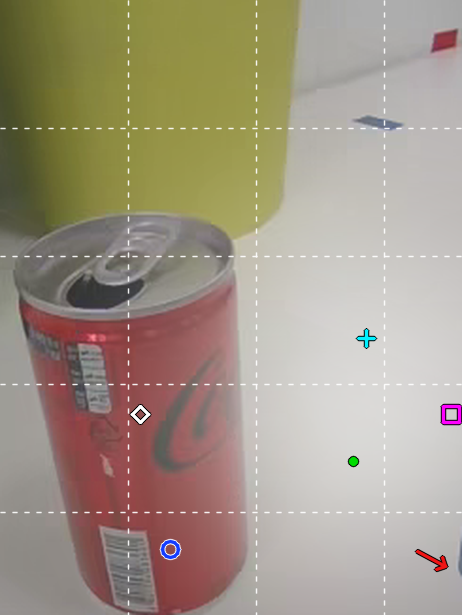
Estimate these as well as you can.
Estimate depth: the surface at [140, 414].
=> The range from the camera to the surface at [140, 414] is 0.167 m.
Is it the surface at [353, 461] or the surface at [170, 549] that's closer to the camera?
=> Of the two, the surface at [353, 461] and the surface at [170, 549], the one nearest the camera is the surface at [170, 549].
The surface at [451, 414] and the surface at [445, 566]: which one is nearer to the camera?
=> Between the surface at [451, 414] and the surface at [445, 566], the one that comes first in depth is the surface at [445, 566].
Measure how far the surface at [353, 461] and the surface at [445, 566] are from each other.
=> In the real scene, the surface at [353, 461] and the surface at [445, 566] are separated by 0.051 m, point to point.
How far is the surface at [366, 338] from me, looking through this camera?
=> The distance between the lens and the surface at [366, 338] is 0.327 m.
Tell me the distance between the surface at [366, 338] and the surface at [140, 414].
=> distance from the surface at [366, 338] to the surface at [140, 414] is roughly 0.179 m
